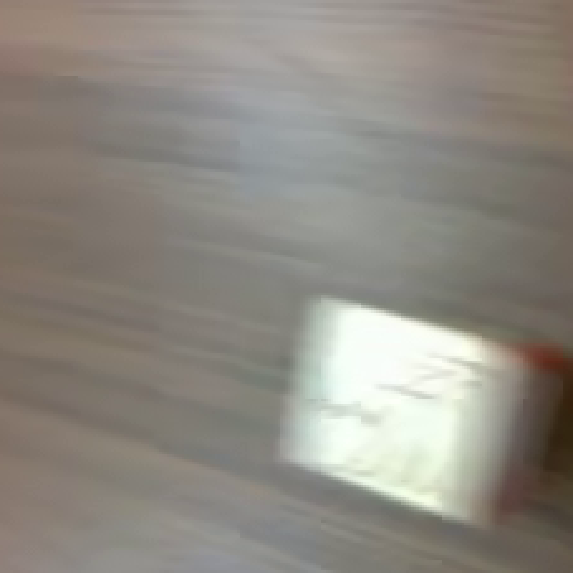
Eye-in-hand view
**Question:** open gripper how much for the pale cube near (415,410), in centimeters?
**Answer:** 3.0cm

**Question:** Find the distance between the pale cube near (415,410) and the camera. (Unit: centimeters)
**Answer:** 13.1cm, roughly.

